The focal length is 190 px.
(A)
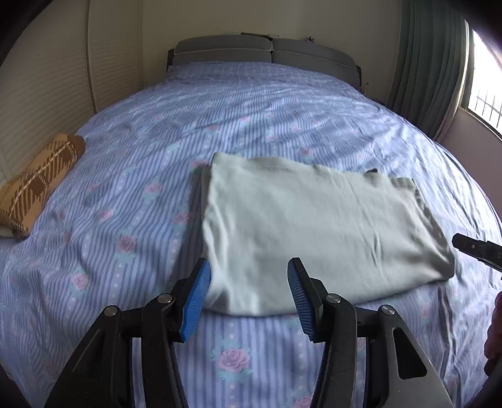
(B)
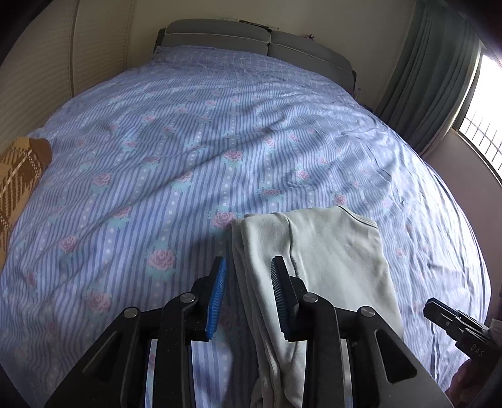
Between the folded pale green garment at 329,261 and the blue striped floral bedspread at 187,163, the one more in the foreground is the folded pale green garment.
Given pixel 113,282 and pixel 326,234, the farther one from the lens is pixel 326,234.
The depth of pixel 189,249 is 0.159m.
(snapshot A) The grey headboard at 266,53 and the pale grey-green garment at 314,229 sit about 1.820m from each other.
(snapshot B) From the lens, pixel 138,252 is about 0.145m away.
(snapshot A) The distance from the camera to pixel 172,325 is 0.063m.
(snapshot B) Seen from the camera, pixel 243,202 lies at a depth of 0.201m.
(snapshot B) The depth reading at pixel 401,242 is 0.231m.
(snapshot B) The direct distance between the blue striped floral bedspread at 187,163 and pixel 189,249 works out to 0.111m.
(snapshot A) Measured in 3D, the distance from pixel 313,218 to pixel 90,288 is 0.234m.
